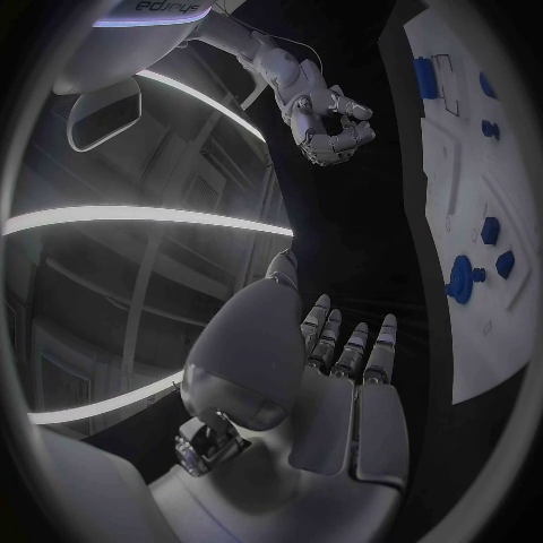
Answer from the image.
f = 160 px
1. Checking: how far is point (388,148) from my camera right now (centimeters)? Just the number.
77.9
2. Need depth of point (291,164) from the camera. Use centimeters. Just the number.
150.8
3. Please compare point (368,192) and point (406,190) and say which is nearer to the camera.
point (406,190)
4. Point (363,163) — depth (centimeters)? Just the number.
98.1
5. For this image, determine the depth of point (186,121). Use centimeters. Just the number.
194.9
